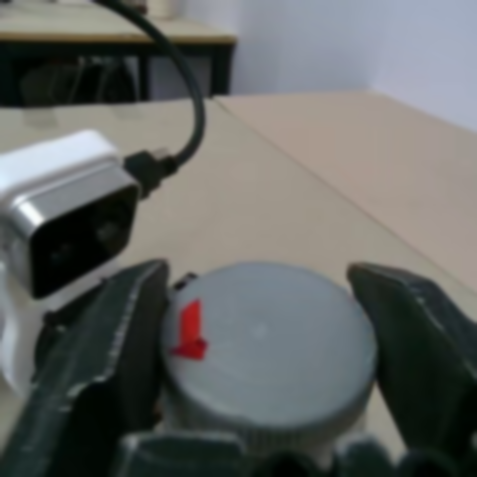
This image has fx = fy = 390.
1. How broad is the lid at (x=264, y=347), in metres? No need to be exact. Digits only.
0.04
